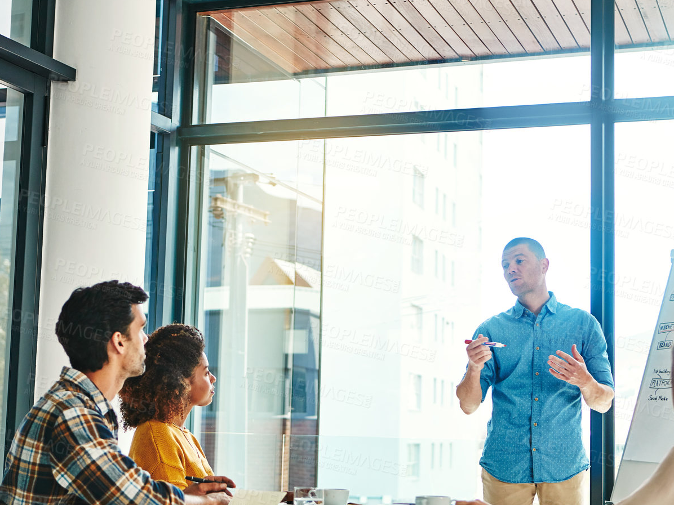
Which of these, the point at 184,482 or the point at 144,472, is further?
the point at 184,482

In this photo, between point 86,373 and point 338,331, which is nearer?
point 86,373

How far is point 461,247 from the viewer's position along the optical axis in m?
4.16

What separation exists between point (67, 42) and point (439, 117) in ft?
5.93

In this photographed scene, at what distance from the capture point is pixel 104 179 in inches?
160

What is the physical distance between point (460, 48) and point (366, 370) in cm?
168

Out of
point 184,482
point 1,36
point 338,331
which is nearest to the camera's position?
point 184,482

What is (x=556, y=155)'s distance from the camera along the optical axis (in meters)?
4.14

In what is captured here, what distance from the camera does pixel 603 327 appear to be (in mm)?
3914

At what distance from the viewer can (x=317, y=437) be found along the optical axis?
173 inches

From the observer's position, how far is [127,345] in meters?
2.28

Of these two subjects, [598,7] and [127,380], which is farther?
[598,7]

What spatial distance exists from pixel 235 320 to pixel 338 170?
96cm

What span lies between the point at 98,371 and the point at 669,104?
2.89 meters

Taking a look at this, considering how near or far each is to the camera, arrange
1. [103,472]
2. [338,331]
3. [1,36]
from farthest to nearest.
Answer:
1. [338,331]
2. [1,36]
3. [103,472]

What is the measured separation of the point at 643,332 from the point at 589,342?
13.7 inches

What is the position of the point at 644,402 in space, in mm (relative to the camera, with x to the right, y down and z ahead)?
(1222, 596, 3487)

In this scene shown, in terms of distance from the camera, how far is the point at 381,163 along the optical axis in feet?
14.7

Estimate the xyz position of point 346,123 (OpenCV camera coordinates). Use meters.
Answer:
(0.05, -0.66, 4.50)

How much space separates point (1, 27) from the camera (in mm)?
3884

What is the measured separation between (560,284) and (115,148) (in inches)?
84.2

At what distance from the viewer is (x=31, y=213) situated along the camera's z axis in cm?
398

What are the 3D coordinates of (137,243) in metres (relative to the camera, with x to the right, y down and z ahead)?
(-0.94, -0.04, 4.16)
